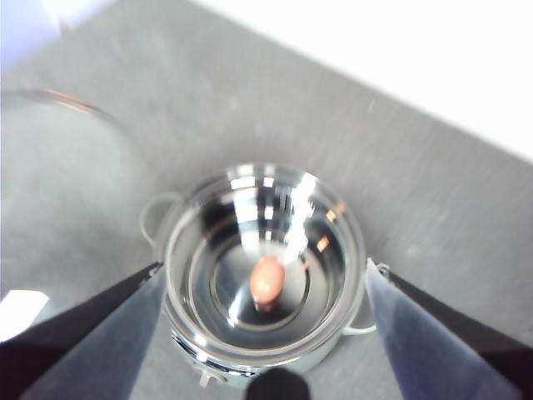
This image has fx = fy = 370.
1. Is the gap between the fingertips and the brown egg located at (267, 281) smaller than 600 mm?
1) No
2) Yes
2) Yes
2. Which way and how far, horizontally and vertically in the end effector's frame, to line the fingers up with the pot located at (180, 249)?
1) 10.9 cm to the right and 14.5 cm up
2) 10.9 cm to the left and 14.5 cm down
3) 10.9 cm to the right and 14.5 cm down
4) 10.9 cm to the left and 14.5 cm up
2) 10.9 cm to the left and 14.5 cm down
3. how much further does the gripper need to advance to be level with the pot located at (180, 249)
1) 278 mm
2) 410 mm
1) 278 mm
